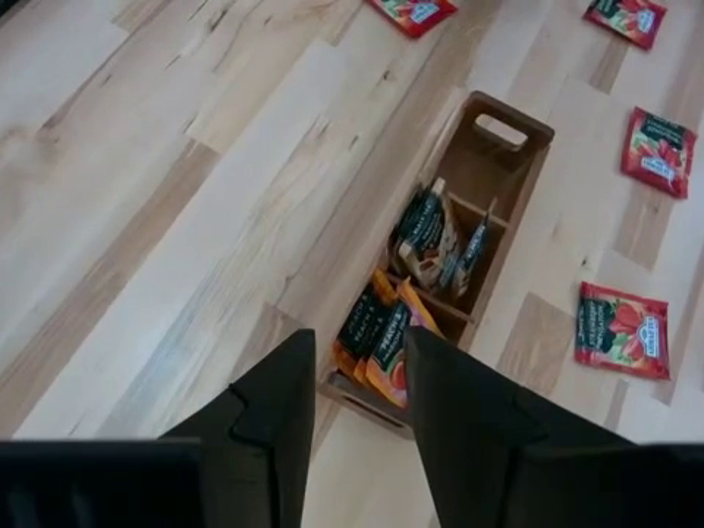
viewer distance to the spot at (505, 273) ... 38.7cm
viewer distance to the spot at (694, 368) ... 39.1cm
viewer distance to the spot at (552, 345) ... 37.4cm
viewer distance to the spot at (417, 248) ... 30.9cm
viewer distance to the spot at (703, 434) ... 37.4cm
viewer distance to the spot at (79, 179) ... 34.4cm
